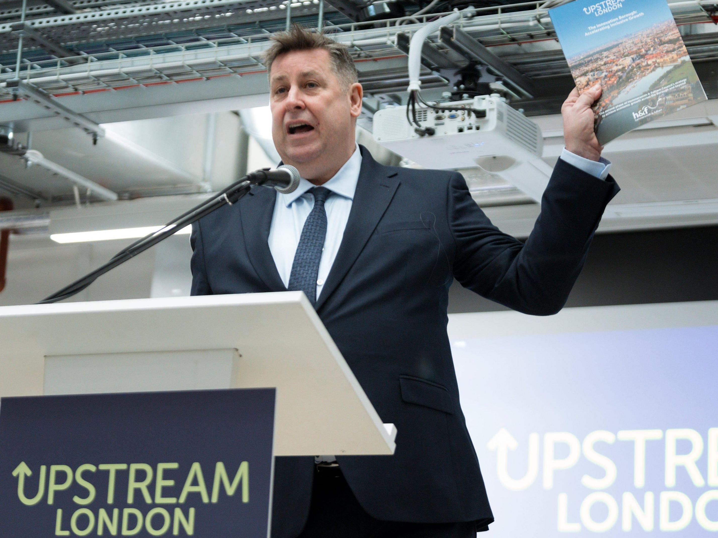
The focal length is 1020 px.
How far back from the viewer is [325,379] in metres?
1.15

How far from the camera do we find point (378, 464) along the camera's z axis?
1.41 metres

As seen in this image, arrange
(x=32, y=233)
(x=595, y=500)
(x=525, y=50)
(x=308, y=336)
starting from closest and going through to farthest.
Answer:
1. (x=308, y=336)
2. (x=525, y=50)
3. (x=595, y=500)
4. (x=32, y=233)

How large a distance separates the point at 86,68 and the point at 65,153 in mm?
1620

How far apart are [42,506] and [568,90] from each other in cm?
326

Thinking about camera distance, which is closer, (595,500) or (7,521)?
(7,521)

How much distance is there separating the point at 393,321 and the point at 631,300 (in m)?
3.95

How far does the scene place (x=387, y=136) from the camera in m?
3.47

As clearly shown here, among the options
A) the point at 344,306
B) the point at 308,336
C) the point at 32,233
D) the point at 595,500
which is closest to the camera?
the point at 308,336

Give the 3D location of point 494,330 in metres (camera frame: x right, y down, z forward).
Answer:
(0.71, 0.32, 5.30)

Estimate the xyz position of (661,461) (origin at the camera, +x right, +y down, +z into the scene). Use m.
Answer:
(1.40, 0.89, 4.71)

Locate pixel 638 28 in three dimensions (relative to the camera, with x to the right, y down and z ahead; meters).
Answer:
(0.44, -0.38, 1.59)

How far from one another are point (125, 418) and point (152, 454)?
0.18 ft

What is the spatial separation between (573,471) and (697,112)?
6.39 feet

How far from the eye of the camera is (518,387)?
5.15 m

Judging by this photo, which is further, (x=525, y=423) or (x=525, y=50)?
(x=525, y=423)

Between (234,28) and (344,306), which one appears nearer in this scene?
(344,306)

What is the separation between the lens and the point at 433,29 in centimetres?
338

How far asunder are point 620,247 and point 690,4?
7.27ft

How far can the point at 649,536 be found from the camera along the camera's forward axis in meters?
4.62

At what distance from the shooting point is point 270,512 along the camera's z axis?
3.69ft

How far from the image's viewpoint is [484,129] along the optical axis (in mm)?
3335

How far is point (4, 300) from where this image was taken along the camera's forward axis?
6795mm
